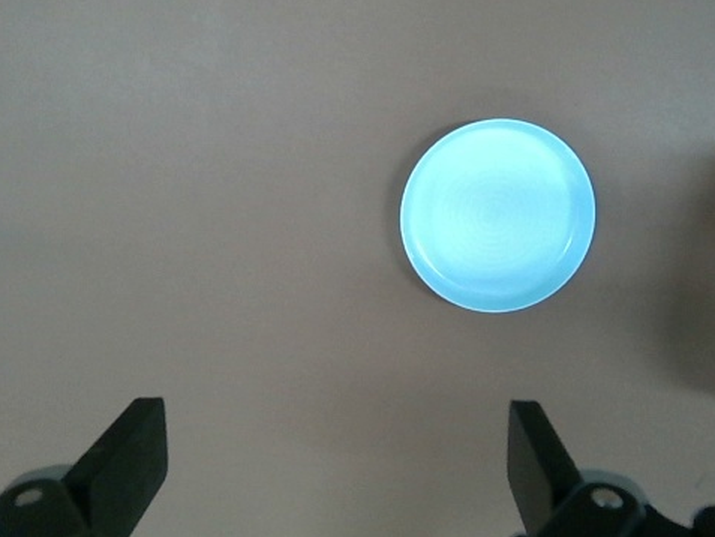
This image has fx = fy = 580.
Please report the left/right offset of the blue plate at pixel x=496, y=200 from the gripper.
Approximately 12.8 centimetres to the right.
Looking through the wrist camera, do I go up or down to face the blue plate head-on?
I'd say up.
